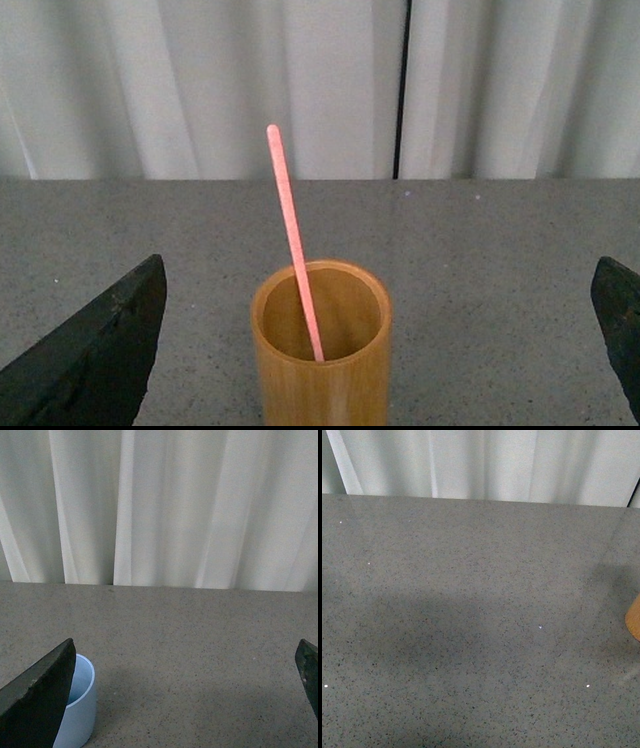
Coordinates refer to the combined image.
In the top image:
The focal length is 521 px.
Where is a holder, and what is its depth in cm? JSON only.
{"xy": [321, 382], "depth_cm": 26.3}
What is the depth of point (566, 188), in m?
0.622
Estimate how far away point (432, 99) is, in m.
0.588
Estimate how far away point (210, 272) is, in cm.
50.3
